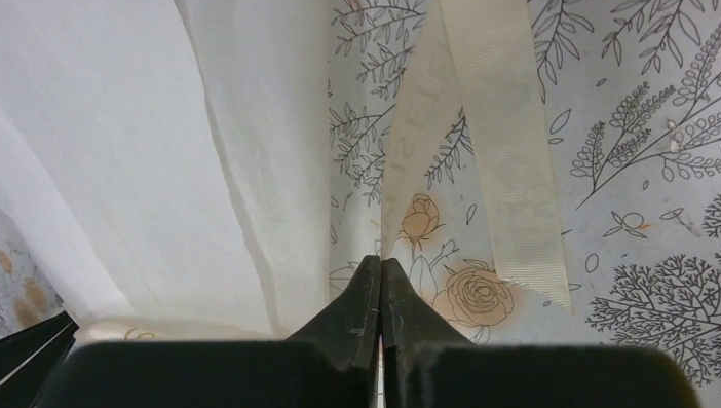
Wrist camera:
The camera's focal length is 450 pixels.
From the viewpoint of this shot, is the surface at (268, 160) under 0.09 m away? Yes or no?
No.
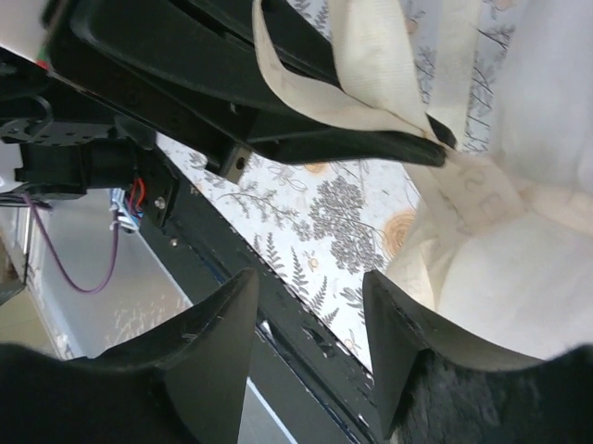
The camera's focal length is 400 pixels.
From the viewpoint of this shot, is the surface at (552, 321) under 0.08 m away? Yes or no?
No.
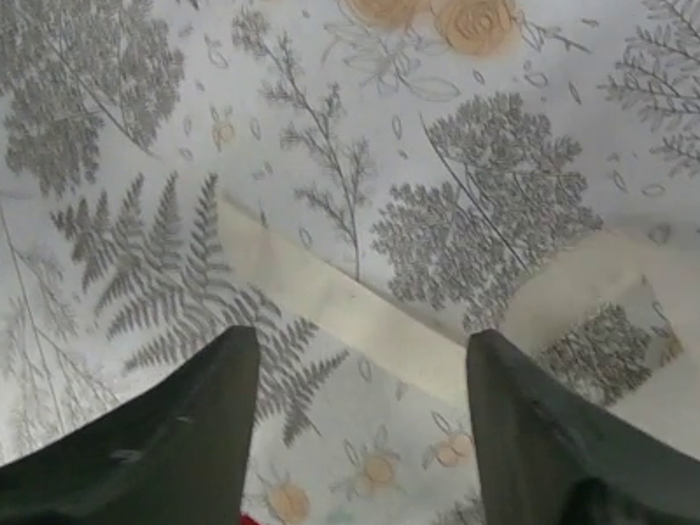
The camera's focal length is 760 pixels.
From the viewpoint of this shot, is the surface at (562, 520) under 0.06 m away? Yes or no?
No.
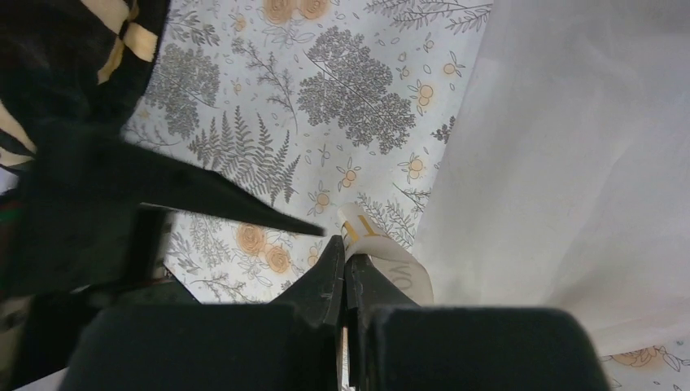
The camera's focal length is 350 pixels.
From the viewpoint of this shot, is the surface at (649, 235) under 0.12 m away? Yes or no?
No.
